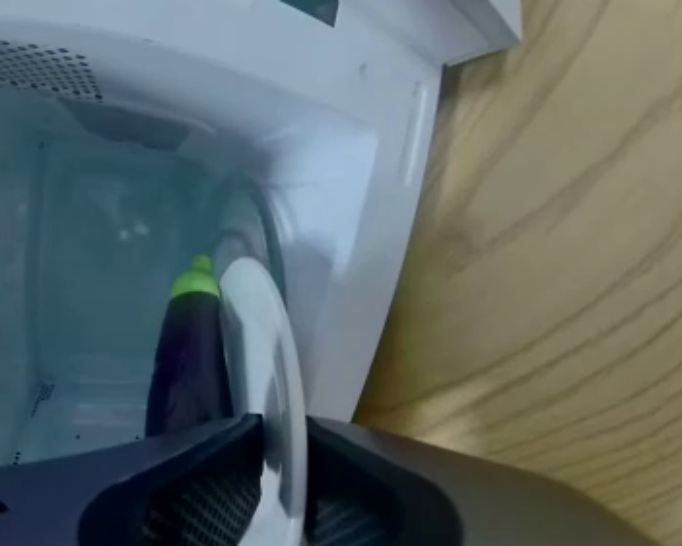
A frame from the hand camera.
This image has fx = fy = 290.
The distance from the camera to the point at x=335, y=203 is 12.0 cm.
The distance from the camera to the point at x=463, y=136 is 12.5 cm.
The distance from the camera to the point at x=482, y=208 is 11.9 cm.
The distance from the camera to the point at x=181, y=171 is 24.0 cm.
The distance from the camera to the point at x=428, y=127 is 11.4 cm.
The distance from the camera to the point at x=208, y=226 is 25.4 cm.
